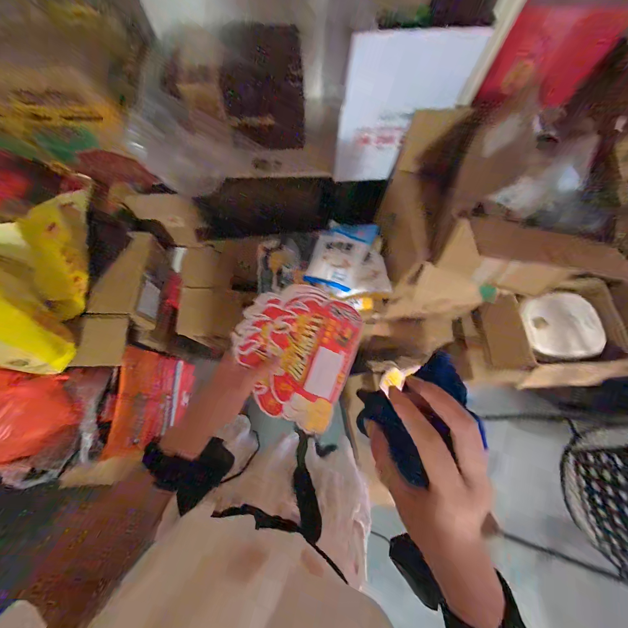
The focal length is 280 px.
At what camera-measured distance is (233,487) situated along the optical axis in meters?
0.33

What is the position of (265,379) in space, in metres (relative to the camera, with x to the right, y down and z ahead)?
(-0.066, 0.089, 0.382)

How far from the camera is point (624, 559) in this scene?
0.70 metres

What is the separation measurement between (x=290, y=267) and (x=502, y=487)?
1.20 m

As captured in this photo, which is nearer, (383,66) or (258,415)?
(258,415)

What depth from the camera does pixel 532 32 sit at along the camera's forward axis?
735 millimetres

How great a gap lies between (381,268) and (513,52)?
2.215 ft

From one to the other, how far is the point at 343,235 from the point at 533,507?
48.67 inches

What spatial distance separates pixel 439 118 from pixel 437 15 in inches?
6.62

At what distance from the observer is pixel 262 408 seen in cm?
37.4

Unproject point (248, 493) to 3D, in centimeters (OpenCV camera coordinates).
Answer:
(-7.9, 21.7, 33.9)

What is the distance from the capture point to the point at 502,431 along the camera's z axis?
3.814ft

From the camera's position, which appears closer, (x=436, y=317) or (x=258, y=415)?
(x=258, y=415)

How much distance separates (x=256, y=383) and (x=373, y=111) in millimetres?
698

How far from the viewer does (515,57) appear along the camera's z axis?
754 mm

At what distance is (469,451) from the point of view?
0.19 m

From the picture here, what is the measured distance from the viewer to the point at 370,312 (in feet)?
2.86

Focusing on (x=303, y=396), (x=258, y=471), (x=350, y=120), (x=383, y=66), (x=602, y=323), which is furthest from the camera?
(x=602, y=323)

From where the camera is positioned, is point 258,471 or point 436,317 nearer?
point 258,471

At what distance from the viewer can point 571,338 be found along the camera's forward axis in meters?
0.95

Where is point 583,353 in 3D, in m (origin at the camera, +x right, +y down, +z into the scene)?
(0.890, 0.130, 0.930)

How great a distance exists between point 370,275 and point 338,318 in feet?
1.22

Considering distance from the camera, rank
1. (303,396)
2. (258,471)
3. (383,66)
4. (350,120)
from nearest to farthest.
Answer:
(258,471), (303,396), (383,66), (350,120)
